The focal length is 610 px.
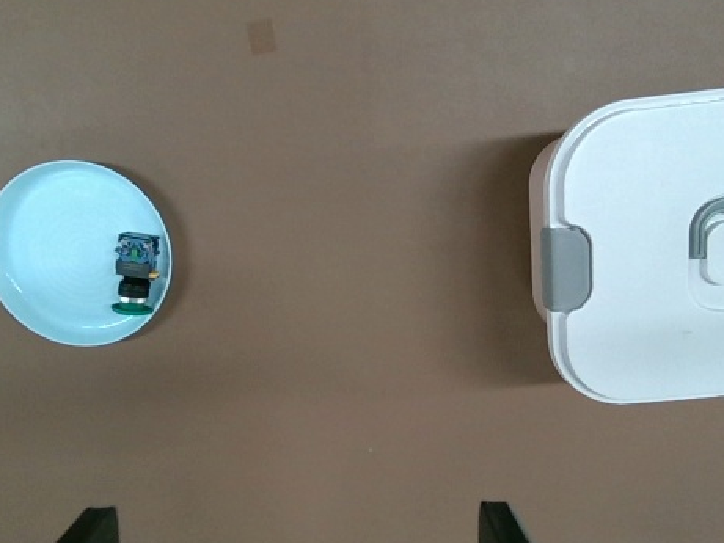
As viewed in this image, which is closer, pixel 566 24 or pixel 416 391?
pixel 566 24

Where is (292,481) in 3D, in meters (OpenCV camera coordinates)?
(-0.077, 0.231, 0.663)

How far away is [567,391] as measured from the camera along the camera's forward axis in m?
0.653

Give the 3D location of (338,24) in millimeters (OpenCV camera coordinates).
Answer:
(-22, -231, 572)

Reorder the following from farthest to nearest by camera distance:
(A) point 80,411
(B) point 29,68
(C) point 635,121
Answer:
(A) point 80,411 > (B) point 29,68 > (C) point 635,121

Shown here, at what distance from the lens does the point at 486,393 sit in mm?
651

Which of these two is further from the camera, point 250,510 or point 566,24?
point 250,510

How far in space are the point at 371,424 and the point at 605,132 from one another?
37.4cm

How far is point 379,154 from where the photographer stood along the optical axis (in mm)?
597

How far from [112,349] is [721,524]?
0.703 metres

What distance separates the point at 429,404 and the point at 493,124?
0.966 feet

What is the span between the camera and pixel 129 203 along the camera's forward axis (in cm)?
59.3

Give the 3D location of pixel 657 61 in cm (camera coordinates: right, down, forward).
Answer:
(28.0, -19.9, 58.9)

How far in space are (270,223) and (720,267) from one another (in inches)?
15.43

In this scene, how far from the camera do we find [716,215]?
18.31 inches

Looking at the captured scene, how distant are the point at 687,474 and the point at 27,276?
0.737 metres

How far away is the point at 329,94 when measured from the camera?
1.916ft

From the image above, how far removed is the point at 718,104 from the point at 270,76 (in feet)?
1.226

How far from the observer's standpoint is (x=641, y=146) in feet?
1.484

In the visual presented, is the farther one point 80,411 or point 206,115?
point 80,411

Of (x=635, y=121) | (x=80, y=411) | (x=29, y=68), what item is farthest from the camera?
(x=80, y=411)

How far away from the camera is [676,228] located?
1.530ft

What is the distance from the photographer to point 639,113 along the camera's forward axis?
447mm
